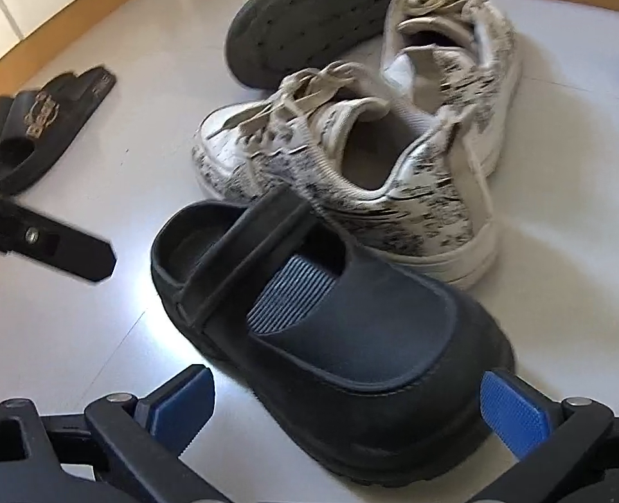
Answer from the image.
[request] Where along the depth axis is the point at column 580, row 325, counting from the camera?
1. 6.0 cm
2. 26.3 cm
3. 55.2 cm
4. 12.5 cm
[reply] 2
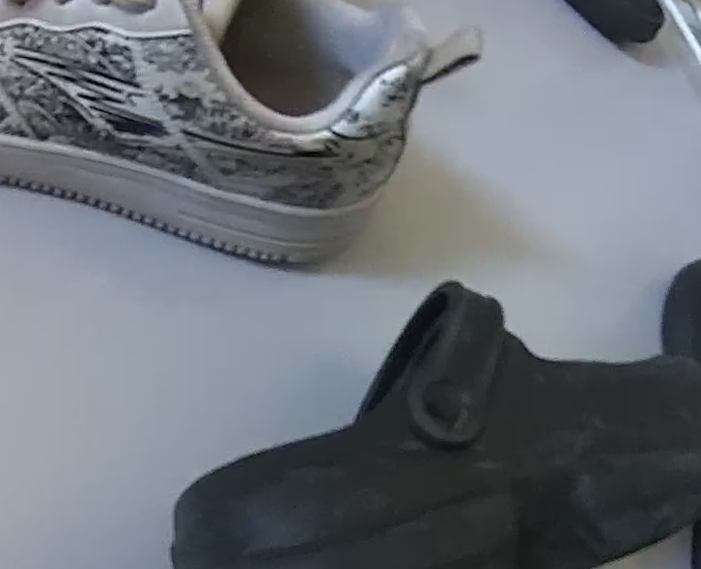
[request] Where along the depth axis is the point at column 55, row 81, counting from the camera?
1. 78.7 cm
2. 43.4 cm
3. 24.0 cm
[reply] 3
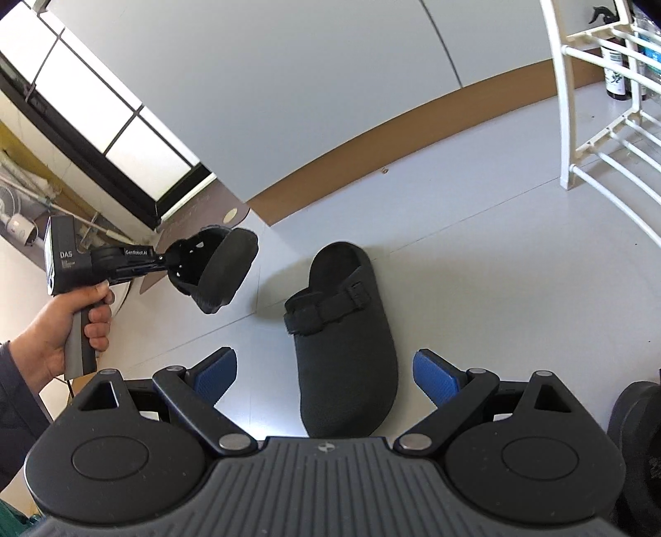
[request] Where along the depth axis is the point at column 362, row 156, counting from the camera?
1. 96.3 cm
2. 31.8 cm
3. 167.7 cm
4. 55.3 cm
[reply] 4
